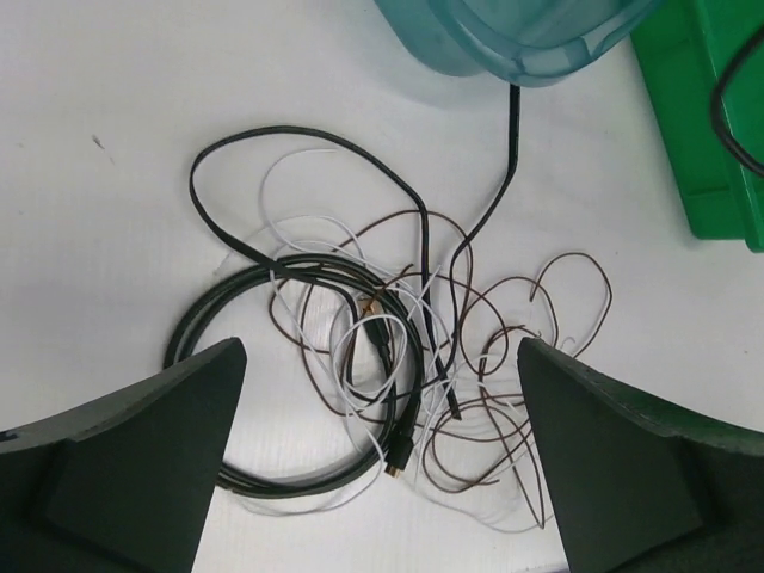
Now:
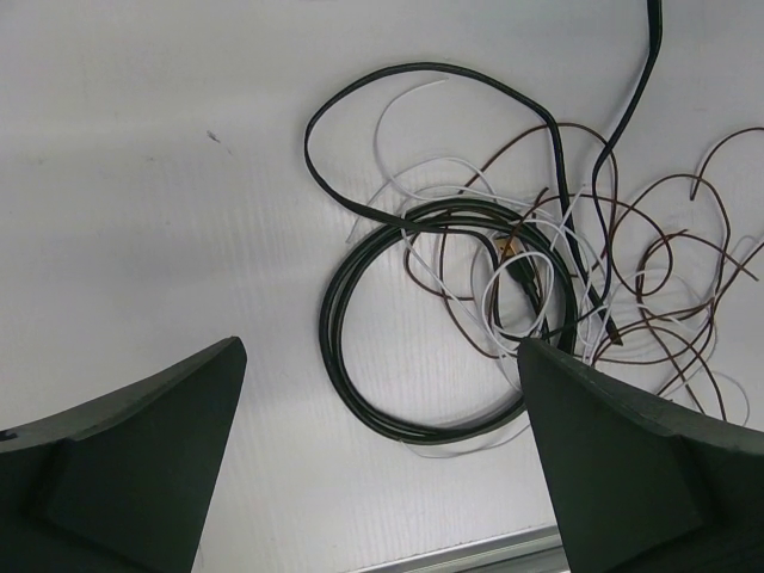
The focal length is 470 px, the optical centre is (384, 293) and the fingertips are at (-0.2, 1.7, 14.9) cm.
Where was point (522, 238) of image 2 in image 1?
[383, 302]
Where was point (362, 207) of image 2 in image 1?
[237, 242]
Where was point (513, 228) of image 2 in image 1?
[376, 292]
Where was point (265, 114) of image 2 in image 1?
[157, 134]
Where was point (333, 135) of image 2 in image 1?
[222, 171]
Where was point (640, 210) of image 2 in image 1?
[488, 300]
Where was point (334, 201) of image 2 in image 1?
[210, 231]
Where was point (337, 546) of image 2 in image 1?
out of view
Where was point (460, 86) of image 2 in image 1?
[348, 159]
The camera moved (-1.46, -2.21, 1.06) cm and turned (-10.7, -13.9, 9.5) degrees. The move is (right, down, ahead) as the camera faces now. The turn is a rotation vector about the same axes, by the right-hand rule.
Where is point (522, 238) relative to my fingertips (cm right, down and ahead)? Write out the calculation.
Match in image 1: (383, 302)
Lens distortion: small
With the camera's turn undone = (383, 302) rotated by (10.7, 13.9, -9.5) degrees = (494, 203)
Parallax in y = 203 - 238 = -35 px
Pixels from centre = 203 - 293 = -90 px
Depth = (focal length × move down - pixels from centre × move ahead) / parallax = (470 × (-2.21) - (-90) × 1.06) / (-35) = (-1038.7 - (-95.4)) / (-35) = -943.3 / (-35) = 27.0 cm
Right of the camera = (x - centre x) × depth / focal length = (522 - 384) × 27.0 / 470 = 7.9 cm
Down from the camera = (y - centre y) × depth / focal length = (238 - 293) × 27.0 / 470 = -3.2 cm
From the fingertips = (right, down, depth) - fingertips = (7.9, -3.2, 27.0) - (-0.2, 1.7, 14.9) = (8.1, -4.9, 12.1) cm
If I closed now, would that point be between the fingertips? no
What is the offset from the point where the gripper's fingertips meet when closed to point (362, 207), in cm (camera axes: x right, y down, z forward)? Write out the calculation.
Match in image 1: (237, 242)
Lens distortion: small
With the camera's turn undone = (237, 242) rotated by (10.7, 13.9, -9.5) degrees = (339, 171)
Parallax in y = 171 - 207 = -36 px
Pixels from centre = 171 - 293 = -122 px
Depth = (focal length × move down - pixels from centre × move ahead) / parallax = (470 × (-2.21) - (-122) × 1.06) / (-36) = (-1038.7 - (-129.32)) / (-36) = -909.38 / (-36) = 25.3 cm
Right of the camera = (x - centre x) × depth / focal length = (362 - 384) × 25.3 / 470 = -1.2 cm
Down from the camera = (y - centre y) × depth / focal length = (207 - 293) × 25.3 / 470 = -4.6 cm
From the fingertips = (right, down, depth) - fingertips = (-1.2, -4.6, 25.3) - (-0.2, 1.7, 14.9) = (-1.0, -6.3, 10.4) cm
If I closed now, would that point be between the fingertips? no
